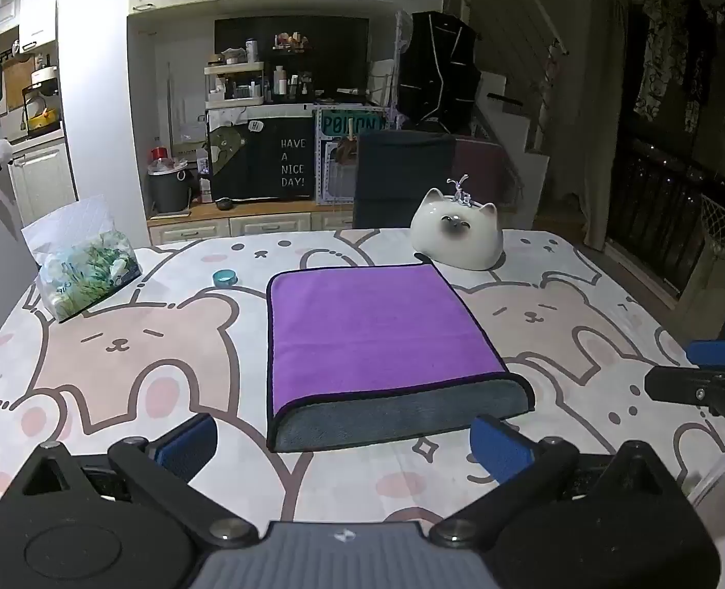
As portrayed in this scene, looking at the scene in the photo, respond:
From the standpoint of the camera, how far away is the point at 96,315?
0.494m

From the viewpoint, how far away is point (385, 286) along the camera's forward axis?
0.606 meters

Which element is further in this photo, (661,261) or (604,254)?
(604,254)

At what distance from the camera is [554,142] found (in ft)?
8.807

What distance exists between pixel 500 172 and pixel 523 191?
454 mm

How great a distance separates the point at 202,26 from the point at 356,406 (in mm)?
2518

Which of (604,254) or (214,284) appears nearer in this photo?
(214,284)

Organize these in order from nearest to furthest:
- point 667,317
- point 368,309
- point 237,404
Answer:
point 237,404 → point 368,309 → point 667,317

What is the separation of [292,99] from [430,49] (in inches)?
32.25

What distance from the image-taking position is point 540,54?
1963mm

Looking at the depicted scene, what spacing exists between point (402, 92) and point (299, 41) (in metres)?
0.641

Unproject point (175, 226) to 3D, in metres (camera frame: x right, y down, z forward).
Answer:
(-1.108, -0.423, 2.083)

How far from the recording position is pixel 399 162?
133.6cm

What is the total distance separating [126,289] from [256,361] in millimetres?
302

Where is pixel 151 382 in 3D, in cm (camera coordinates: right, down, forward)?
(-25.2, 10.2, 40.2)

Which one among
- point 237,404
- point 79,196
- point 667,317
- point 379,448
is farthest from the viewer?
point 667,317

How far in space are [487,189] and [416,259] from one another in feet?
5.567

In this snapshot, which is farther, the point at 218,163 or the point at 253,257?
the point at 218,163

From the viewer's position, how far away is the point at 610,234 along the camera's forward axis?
9.109ft

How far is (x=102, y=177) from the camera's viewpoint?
1774 mm

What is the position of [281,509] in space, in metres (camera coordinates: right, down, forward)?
(-0.070, 0.188, 0.296)

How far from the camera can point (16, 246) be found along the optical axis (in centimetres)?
80.7

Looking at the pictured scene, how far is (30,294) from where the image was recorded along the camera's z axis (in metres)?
0.522
